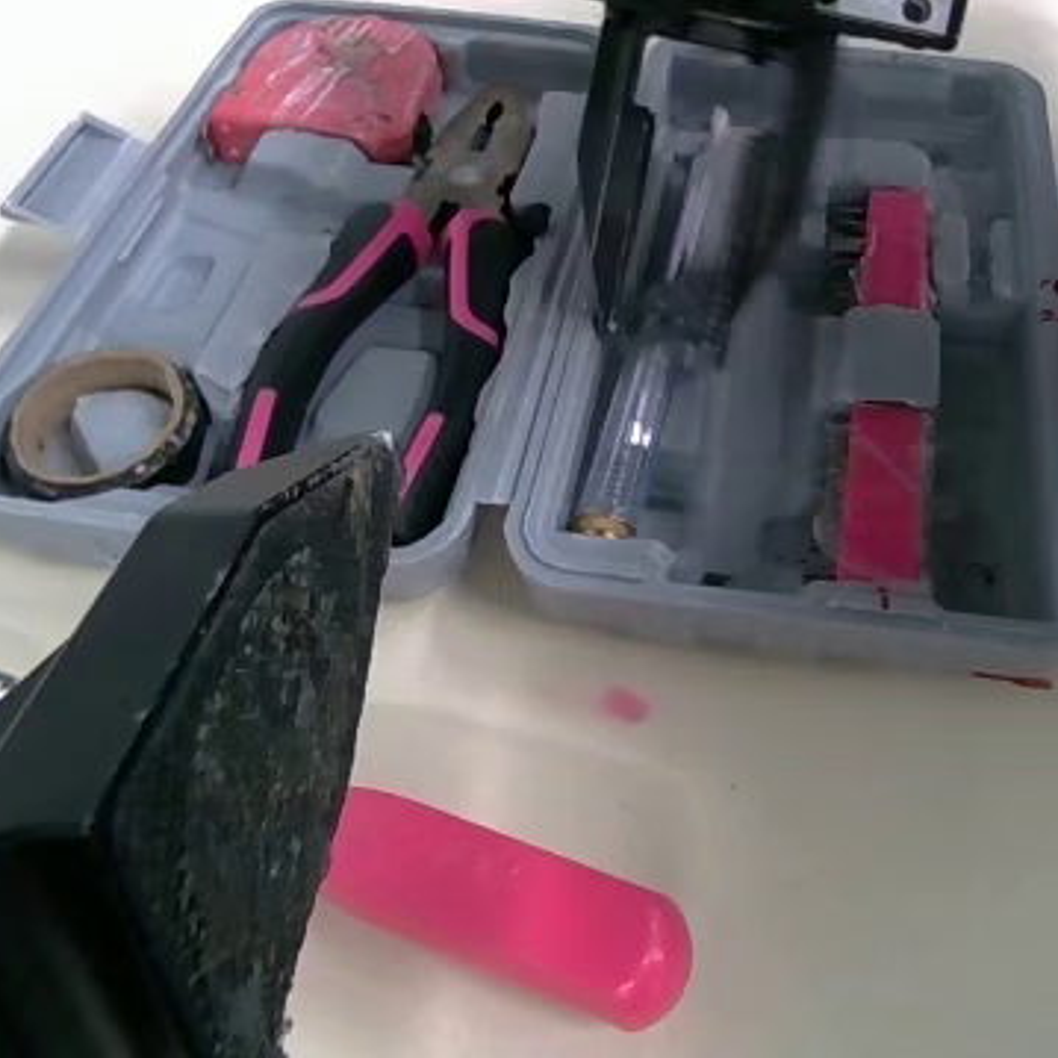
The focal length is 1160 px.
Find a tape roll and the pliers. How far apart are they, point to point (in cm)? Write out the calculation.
Tape roll: at (45, 411), depth ≈ 24.8 cm
Pliers: at (458, 216), depth ≈ 28.5 cm
Gap in the image plane ≈ 9.4 cm
Depth gap = 28.5 − 24.8 = 3.7 cm
Distance = √(gap in the image plane² + depth gap²) = √(9.4² + 3.7²) = 10.1 cm
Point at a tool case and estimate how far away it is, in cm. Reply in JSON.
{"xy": [195, 249], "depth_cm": 29.2}
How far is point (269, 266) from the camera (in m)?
0.283
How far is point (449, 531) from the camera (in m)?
0.223
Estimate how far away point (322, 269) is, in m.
0.277
